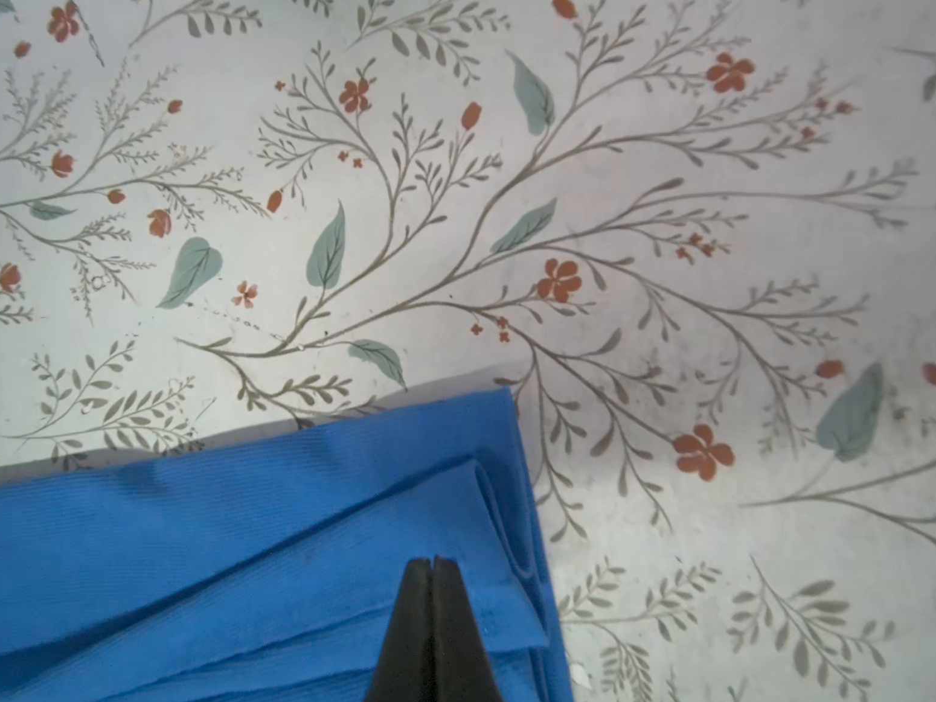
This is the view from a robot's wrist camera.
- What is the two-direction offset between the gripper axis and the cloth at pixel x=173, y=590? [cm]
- 10.1 cm to the left; 6.2 cm down
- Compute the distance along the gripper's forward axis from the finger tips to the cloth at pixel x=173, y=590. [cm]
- 4.2 cm
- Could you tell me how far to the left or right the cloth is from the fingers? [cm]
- 10.1 cm to the left
